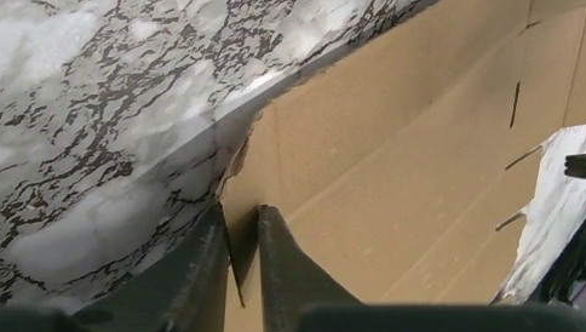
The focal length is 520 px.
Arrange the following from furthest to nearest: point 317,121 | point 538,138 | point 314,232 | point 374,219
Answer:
1. point 538,138
2. point 374,219
3. point 314,232
4. point 317,121

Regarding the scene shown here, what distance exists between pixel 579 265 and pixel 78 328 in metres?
0.644

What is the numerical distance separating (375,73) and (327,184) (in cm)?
4.3

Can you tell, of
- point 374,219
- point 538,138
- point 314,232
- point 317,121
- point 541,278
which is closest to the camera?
point 317,121

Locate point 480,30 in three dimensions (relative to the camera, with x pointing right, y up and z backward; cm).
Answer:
(8.1, 5.8, -22.8)

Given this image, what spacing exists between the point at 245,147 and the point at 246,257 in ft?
0.118

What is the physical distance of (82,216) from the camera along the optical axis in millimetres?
122

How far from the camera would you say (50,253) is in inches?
4.68

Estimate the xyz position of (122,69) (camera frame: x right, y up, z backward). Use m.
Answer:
(-0.038, 0.022, -0.115)

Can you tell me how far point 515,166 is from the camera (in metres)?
0.328

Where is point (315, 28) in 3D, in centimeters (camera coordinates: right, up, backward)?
(0.7, 4.1, -15.6)

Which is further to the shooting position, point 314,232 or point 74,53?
point 314,232

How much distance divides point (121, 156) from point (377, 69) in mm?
97

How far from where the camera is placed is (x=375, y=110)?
193 mm

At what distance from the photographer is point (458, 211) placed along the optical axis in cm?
28.9

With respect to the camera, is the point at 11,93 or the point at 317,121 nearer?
the point at 11,93

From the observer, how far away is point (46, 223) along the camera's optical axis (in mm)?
116

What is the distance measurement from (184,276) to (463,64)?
0.176m

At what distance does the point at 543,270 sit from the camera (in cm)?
51.5

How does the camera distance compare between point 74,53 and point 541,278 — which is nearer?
point 74,53

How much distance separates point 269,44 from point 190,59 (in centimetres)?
2.7

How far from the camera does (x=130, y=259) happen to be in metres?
0.137

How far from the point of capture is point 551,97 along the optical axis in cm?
32.2
